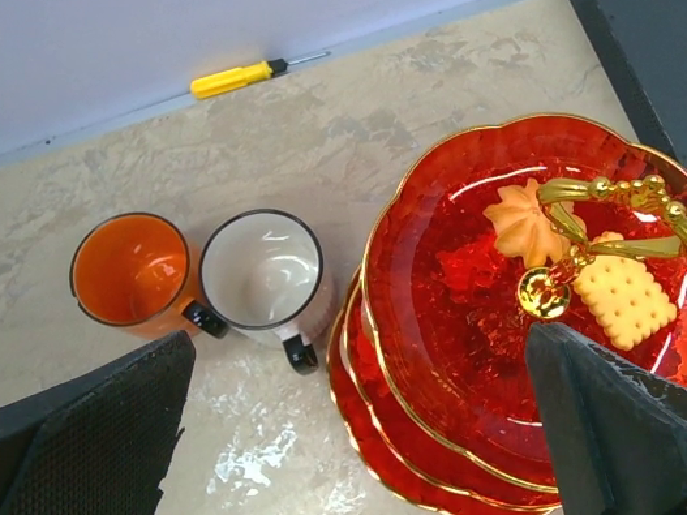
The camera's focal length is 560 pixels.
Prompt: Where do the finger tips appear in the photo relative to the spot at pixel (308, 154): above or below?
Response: below

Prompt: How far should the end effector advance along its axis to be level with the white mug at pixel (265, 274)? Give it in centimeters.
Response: approximately 22 centimeters

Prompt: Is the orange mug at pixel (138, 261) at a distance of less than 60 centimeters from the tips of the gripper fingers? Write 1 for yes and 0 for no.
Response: 1

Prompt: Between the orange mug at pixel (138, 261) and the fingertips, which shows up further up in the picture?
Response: the orange mug at pixel (138, 261)

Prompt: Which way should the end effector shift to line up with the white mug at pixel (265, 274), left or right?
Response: left

